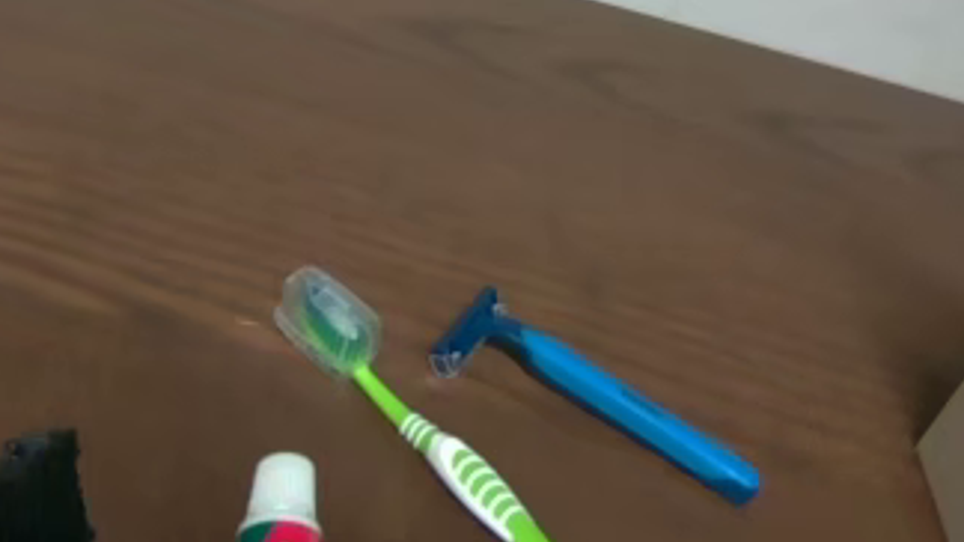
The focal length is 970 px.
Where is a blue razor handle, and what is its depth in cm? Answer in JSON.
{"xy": [557, 364], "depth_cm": 32.7}
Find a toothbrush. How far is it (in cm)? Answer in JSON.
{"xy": [325, 320], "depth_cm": 31.5}
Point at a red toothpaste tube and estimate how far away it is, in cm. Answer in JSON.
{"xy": [278, 534], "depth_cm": 23.9}
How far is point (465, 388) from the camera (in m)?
0.33
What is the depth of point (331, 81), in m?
0.46
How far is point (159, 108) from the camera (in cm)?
40.8
